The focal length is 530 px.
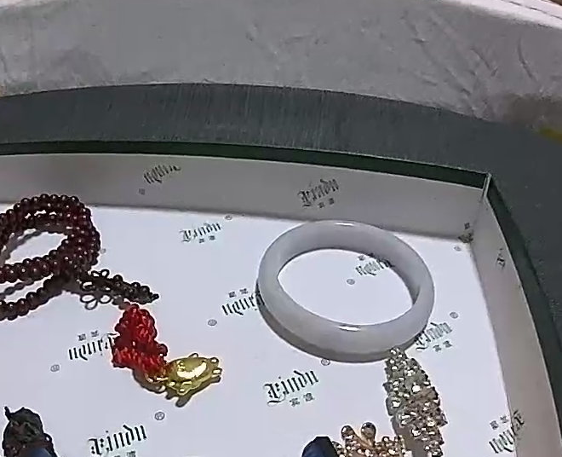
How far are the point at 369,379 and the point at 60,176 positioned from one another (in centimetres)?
17.1

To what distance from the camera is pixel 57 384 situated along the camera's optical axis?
0.16 metres

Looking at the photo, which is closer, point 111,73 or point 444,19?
point 444,19

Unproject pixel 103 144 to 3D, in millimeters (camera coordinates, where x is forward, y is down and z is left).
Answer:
(234, -41, 81)

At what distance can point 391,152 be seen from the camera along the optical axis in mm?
337

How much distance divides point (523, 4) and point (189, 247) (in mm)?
473

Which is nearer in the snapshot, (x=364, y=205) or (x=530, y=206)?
(x=364, y=205)

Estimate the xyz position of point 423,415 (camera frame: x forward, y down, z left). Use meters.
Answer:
(0.151, 0.055, -0.046)

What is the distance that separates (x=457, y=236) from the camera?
0.774 feet

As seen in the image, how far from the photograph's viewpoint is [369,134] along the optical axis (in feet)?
1.17

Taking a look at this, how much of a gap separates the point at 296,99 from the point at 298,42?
0.06m

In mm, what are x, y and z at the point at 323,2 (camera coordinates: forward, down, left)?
(409, -189, -42)

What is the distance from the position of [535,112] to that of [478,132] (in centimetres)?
8.6

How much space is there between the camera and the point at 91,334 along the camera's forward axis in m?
0.18

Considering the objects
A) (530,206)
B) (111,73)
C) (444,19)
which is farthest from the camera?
(111,73)

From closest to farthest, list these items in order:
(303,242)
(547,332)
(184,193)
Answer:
(547,332) → (303,242) → (184,193)

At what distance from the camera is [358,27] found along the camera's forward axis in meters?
0.41

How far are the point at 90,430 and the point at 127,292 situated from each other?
0.06 metres

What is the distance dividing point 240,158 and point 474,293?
11.6 cm

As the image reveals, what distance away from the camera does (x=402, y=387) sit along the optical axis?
0.16 metres

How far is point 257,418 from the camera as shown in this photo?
0.15 m

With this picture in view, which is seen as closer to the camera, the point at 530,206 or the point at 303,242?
the point at 303,242

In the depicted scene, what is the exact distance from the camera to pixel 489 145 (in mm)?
361
